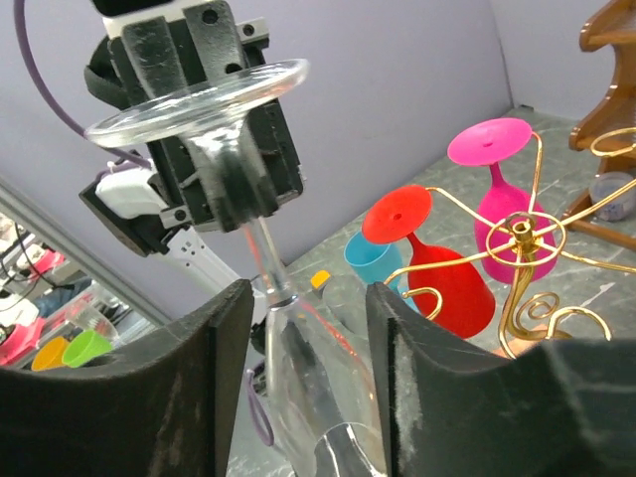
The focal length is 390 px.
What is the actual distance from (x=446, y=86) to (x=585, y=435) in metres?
0.992

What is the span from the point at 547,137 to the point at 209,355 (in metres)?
0.944

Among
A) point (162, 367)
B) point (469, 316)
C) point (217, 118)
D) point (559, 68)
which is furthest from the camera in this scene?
point (559, 68)

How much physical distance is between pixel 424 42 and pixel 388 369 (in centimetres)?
89.9

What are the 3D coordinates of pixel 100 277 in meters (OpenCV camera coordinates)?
(-0.472, 0.088, 0.815)

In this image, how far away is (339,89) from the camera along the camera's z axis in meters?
0.827

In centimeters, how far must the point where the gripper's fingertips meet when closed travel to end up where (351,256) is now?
48.3

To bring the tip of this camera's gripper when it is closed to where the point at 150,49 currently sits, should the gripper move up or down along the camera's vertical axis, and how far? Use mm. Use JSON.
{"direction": "up", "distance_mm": 104}

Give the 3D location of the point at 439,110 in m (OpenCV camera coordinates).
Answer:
(0.275, -0.301, 0.938)

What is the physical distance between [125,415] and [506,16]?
1.029m

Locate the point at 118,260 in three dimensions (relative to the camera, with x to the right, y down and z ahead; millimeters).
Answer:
(-445, 54, 836)

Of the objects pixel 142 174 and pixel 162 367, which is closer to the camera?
pixel 162 367

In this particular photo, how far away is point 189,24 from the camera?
187 millimetres

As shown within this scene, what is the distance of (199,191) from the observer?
0.188 m

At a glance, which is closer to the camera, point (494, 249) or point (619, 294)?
point (494, 249)

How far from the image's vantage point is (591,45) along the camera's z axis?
500 millimetres

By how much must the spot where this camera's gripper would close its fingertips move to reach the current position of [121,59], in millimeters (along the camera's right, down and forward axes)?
(-96, -103, 39)

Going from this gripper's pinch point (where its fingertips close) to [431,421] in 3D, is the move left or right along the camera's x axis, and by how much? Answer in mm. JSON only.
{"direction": "right", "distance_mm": 20}

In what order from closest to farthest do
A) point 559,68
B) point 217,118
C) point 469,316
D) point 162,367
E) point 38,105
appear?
point 162,367
point 217,118
point 469,316
point 38,105
point 559,68

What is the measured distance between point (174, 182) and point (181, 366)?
145mm

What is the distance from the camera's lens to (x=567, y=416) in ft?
0.112

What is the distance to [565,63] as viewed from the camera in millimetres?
781

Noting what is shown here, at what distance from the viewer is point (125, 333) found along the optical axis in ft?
3.552

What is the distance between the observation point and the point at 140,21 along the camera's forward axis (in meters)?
0.184

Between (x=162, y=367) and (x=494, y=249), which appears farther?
(x=494, y=249)

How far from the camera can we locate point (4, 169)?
0.689m

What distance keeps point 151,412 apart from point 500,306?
648mm
